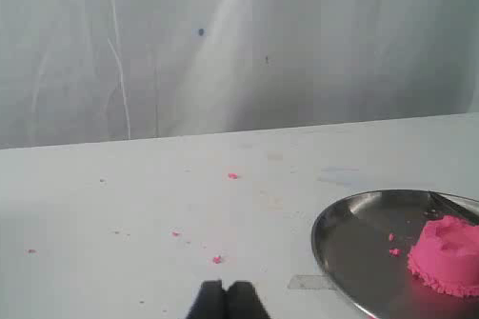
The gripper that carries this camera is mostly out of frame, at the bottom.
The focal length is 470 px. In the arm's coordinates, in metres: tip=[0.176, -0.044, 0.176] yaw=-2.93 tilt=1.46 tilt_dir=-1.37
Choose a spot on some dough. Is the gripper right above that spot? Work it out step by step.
Dough: at (452, 255)
Spot straight below the gripper: below the image
Gap right in the image ≈ 0.203 m
Gap up in the image ≈ 0.237 m
Image right, in the arm's axes = (cos(yaw), sin(yaw)) = (cos(-2.93), sin(-2.93)) = (-0.978, -0.210)
Image up, in the arm's axes = (-sin(yaw), cos(yaw)) = (0.210, -0.978)
Move = gap right × image right + gap up × image up = 0.203 × (-0.978, -0.210) + 0.237 × (0.210, -0.978) = (-0.149, -0.274) m
Target = tip + move = (0.176, -0.044) + (-0.149, -0.274) = (0.027, -0.318) m
Length of the move = √((-0.149)² + (-0.274)²) = 0.312 m
Lined up (within 0.02 m)? 0.312 ≥ 0.02, so no
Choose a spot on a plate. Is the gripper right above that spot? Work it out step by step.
Plate: at (365, 269)
Spot straight below the gripper: below the image
Gap right in the image ≈ 0.137 m
Gap up in the image ≈ 0.247 m
Image right, in the arm's axes = (cos(yaw), sin(yaw)) = (cos(-2.93), sin(-2.93)) = (-0.978, -0.210)
Image up, in the arm's axes = (-sin(yaw), cos(yaw)) = (0.210, -0.978)
Move = gap right × image right + gap up × image up = 0.137 × (-0.978, -0.210) + 0.247 × (0.210, -0.978) = (-0.082, -0.270) m
Target = tip + move = (0.176, -0.044) + (-0.082, -0.270) = (0.094, -0.314) m
Length of the move = √((-0.082)² + (-0.270)²) = 0.282 m
Lined up (within 0.02 m)? 0.282 ≥ 0.02, so no
